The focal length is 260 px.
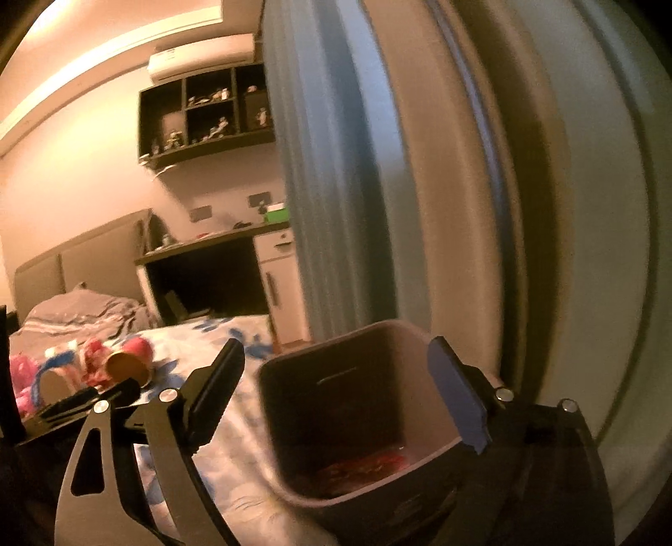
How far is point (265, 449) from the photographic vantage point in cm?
21.2

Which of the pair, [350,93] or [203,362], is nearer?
[203,362]

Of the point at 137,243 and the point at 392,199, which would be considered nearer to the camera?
the point at 392,199

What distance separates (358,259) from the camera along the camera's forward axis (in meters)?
0.648

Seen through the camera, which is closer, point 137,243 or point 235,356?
point 235,356

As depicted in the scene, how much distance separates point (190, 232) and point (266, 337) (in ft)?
5.236

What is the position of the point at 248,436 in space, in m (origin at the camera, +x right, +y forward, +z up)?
(-0.089, 0.220, -0.167)

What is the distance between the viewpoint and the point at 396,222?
21.43 inches

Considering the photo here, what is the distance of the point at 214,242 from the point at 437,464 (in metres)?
1.399

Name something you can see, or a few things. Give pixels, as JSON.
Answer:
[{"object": "padded headboard", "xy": [84, 260]}]

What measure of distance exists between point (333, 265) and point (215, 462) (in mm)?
664

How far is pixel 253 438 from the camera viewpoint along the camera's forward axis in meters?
0.220

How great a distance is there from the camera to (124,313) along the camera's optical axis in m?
1.110

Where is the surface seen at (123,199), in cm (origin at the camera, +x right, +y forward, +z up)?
(-160.2, 141.7, 57.2)

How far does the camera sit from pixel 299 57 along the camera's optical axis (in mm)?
616

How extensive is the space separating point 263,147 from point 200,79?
2.474 feet

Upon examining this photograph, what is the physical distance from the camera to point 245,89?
1417 millimetres

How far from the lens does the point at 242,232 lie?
1.320 metres
